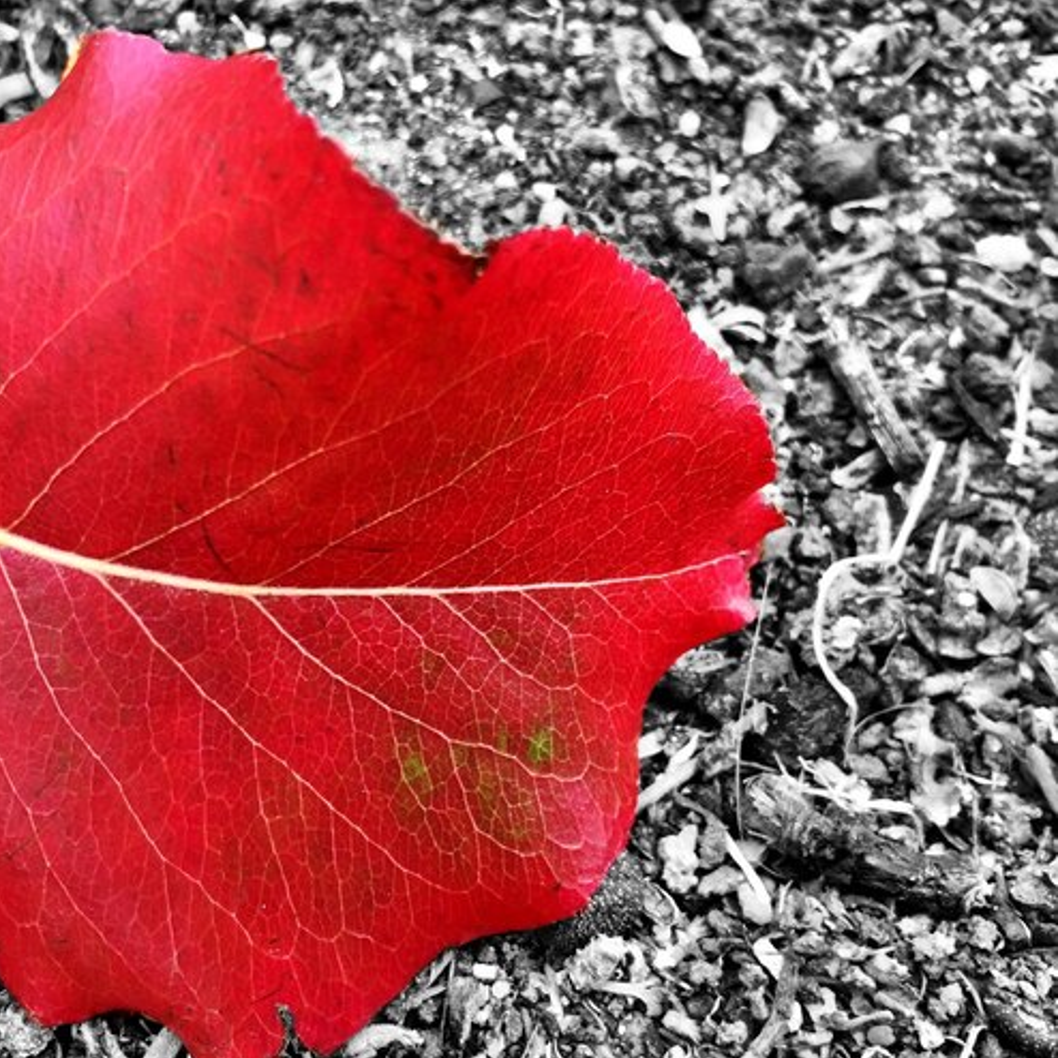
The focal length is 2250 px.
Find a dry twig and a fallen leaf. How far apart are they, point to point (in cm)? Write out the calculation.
Dry twig: pixel (868, 562), depth ≈ 18.1 cm
Fallen leaf: pixel (240, 557), depth ≈ 14.8 cm
Difference across the image ≈ 4.8 cm
Depth difference = 18.1 − 14.8 = 3.3 cm
Distance = √(difference across the image² + depth difference²) = √(4.8² + 3.3²) = 5.8 cm
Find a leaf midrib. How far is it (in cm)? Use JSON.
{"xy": [262, 590], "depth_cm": 14.9}
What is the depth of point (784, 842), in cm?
17.1
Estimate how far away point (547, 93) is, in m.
0.19
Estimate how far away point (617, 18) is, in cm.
19.4
